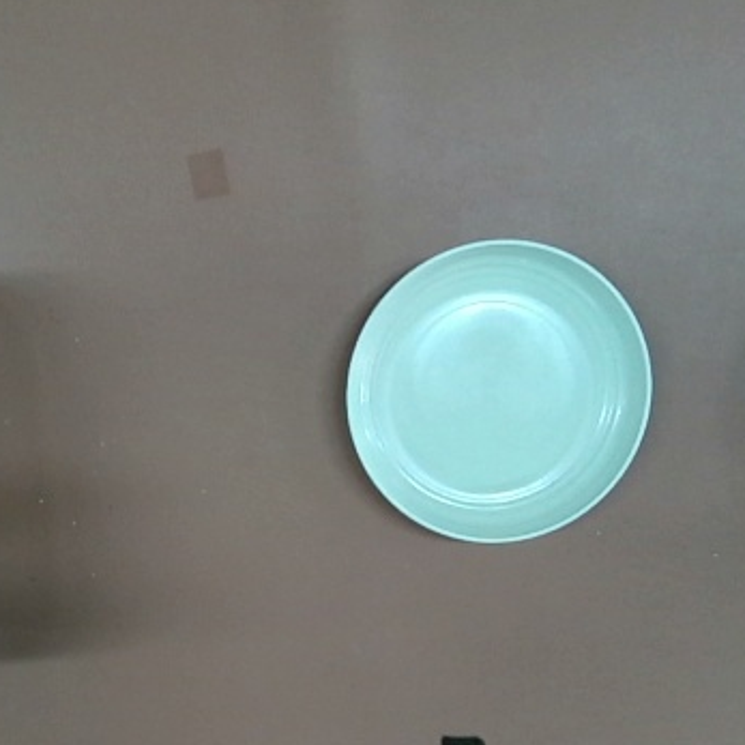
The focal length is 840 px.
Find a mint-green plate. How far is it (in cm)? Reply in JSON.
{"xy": [499, 366], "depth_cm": 56.1}
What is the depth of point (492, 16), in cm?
53.3
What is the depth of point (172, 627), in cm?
60.5
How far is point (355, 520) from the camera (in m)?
0.59
